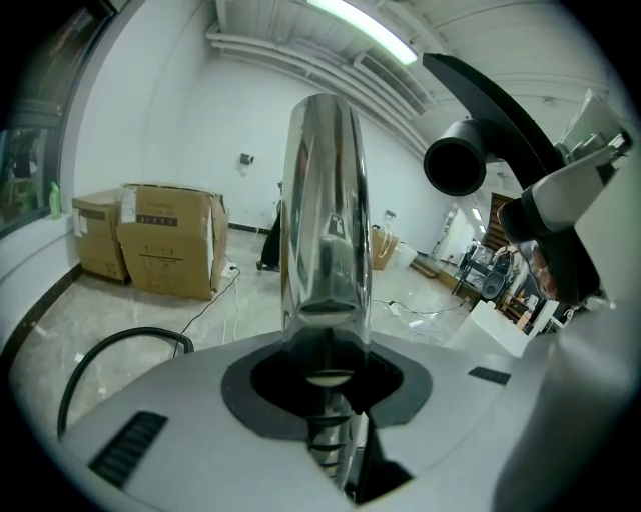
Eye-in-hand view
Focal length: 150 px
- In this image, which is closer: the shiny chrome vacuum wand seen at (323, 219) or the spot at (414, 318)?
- the shiny chrome vacuum wand seen at (323, 219)
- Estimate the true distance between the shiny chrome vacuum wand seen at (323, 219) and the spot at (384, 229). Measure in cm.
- 249.8 cm
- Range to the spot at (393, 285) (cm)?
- 205.5 cm
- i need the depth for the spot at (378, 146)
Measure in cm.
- 230.4 cm
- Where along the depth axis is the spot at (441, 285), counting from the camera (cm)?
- 293.4 cm
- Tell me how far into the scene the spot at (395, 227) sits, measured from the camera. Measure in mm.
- 3267 mm
